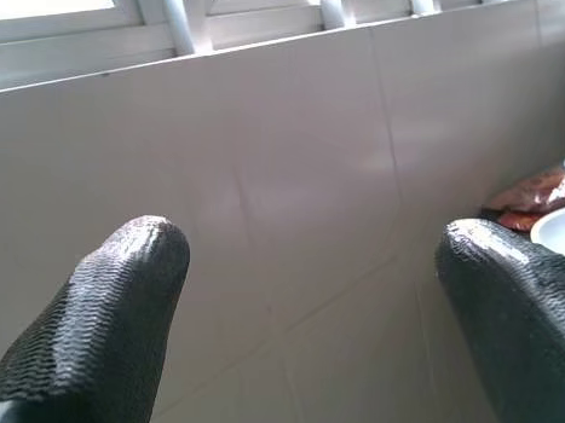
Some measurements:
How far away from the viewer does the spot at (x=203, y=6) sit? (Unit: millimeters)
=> 453 mm
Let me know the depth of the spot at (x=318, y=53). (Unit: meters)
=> 0.433 m
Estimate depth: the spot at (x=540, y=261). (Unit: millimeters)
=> 75 mm
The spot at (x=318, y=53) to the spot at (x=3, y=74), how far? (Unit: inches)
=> 9.9 in
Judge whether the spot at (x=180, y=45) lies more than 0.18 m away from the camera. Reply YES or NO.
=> YES
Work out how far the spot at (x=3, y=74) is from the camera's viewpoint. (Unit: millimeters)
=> 347 mm
